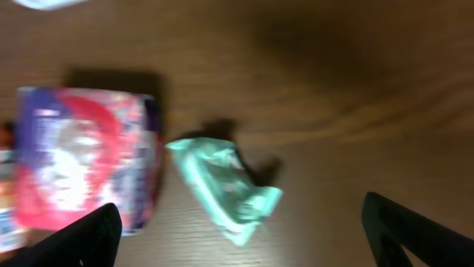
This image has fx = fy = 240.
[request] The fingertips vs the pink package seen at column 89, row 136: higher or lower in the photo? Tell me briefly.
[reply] In the photo, the fingertips appear lower than the pink package seen at column 89, row 136.
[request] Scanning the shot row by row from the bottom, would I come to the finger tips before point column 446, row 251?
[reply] No.
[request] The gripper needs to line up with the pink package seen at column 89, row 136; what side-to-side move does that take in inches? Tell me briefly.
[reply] 4.9 inches to the left.
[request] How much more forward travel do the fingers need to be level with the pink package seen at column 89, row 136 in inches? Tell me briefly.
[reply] It's 4.4 inches.
